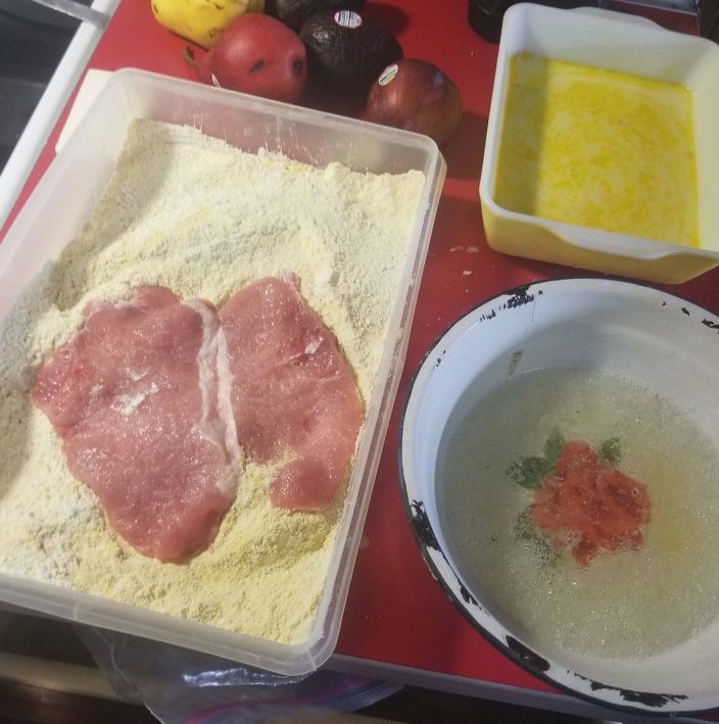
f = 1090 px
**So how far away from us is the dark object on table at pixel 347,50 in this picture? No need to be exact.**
Looks like 75 cm.

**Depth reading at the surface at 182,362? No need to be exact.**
About 67 cm.

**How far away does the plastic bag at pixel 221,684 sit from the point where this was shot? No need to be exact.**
69 cm.

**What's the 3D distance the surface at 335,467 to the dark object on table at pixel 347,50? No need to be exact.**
It's about 30 cm.

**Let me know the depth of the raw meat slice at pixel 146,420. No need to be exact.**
Somewhere near 65 cm.

